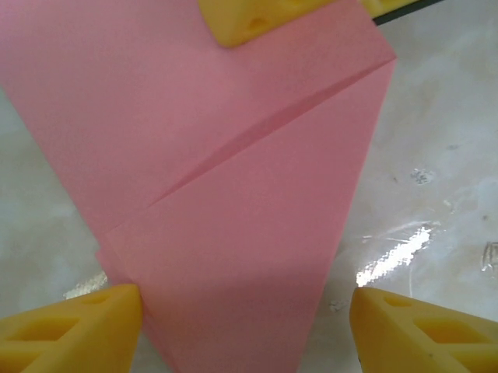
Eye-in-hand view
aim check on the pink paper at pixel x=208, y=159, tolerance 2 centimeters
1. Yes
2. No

2

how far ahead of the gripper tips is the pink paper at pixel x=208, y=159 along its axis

21 millimeters

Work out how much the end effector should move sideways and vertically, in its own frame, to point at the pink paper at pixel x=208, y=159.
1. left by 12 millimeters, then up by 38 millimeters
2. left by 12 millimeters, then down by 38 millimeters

1

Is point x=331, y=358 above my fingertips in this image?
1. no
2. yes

1

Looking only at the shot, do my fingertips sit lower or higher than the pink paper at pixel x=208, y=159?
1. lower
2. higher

1

